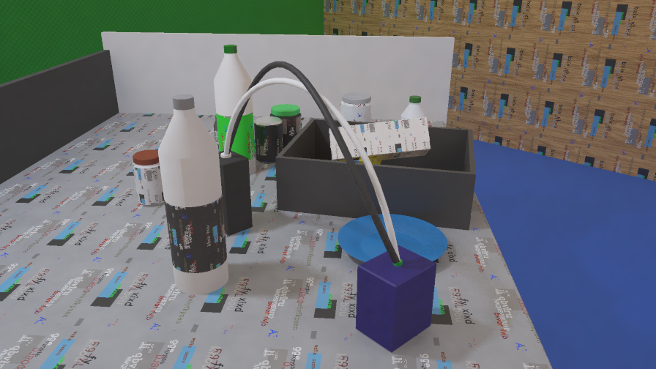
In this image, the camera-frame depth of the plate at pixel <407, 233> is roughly 1.026 metres.
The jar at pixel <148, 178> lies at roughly 1.112 metres from the camera.
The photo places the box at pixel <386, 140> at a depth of 1.117 metres.
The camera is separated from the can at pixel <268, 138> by 1.353 metres.
